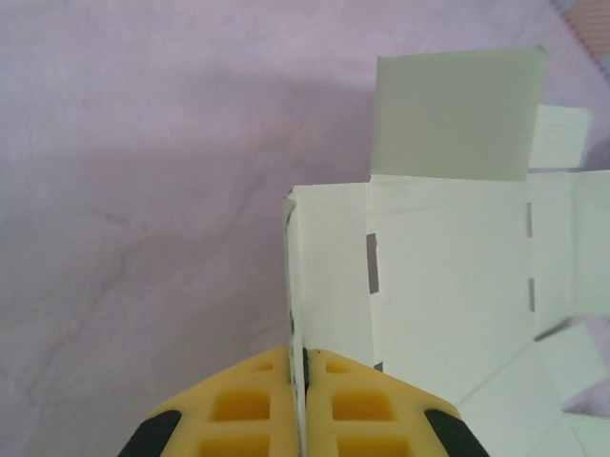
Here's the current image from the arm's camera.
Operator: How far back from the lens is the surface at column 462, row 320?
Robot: 0.169 meters
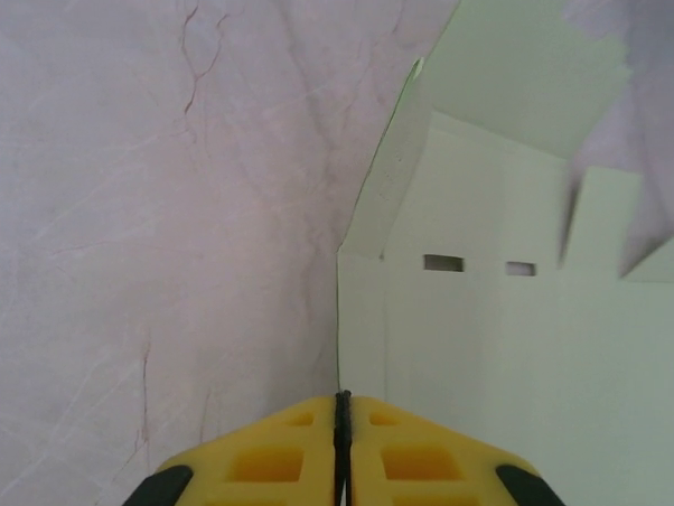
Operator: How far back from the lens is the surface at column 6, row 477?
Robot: 0.103 meters
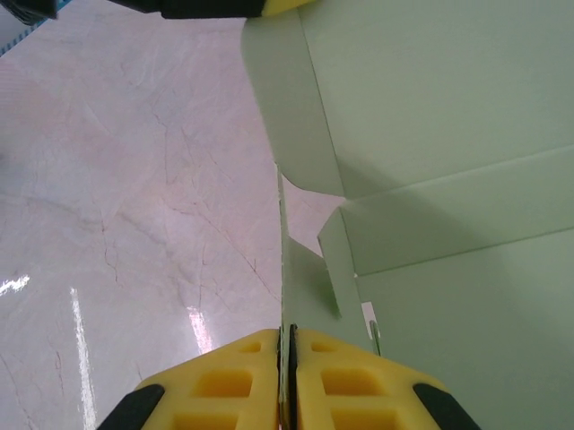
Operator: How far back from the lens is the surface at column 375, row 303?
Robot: 0.187 meters
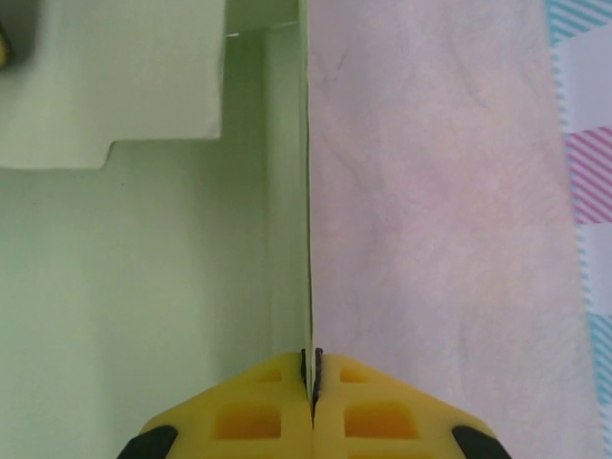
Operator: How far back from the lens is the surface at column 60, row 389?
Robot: 0.145 meters
